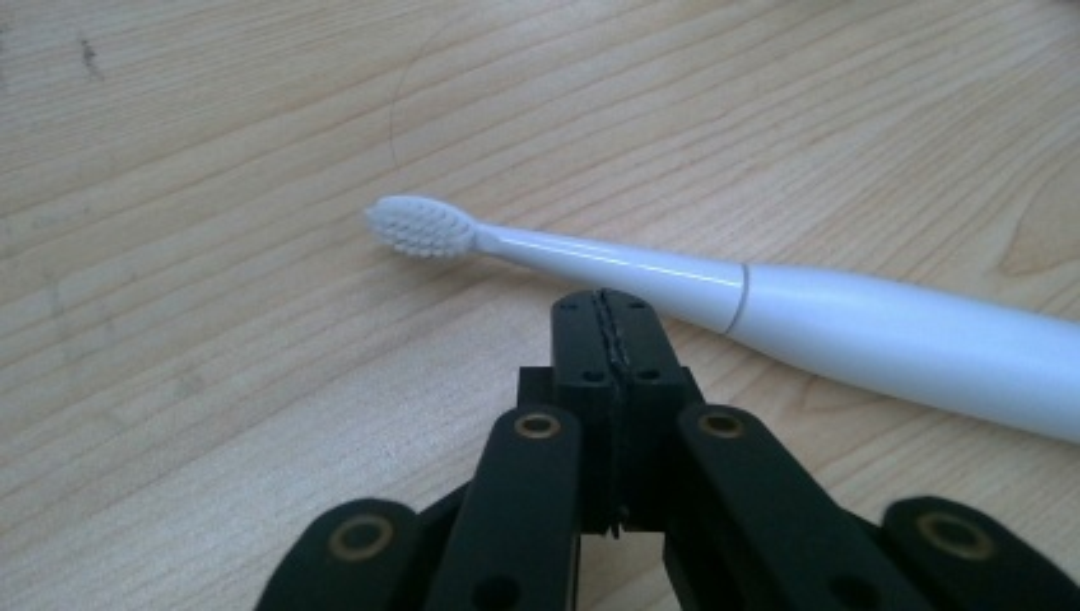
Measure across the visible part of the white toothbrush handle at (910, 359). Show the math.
Physical size ≈ 2.4 cm
Opposite edges: (901, 396), (927, 292)
Apparent size = sqrt((927 - 901)^2 + (396 - 292)^2) = 107 px
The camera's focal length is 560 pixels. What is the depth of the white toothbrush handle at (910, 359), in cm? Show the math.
Distance = focal length * physical size / apparent size = 560 * 2.4 / 107 = 12.6 cm
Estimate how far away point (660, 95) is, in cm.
15.7
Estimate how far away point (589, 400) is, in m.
0.077
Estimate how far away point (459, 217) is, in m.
0.125
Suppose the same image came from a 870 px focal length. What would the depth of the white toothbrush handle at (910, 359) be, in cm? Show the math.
Distance = focal length * physical size / apparent size = 870 * 2.4 / 107 = 19.5 cm
